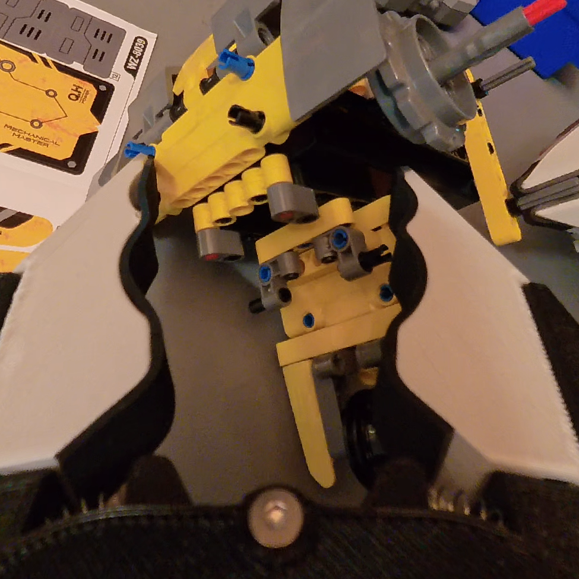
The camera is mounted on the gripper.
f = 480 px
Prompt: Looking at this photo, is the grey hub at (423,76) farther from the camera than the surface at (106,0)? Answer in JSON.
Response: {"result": false}

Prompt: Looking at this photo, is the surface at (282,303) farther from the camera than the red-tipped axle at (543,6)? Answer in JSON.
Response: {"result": true}

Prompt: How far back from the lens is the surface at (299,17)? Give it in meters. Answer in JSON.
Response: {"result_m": 0.106}

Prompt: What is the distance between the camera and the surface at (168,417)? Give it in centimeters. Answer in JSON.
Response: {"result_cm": 7.9}

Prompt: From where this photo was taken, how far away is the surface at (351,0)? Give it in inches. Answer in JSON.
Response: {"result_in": 3.7}

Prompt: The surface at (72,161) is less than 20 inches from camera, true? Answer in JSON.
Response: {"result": true}

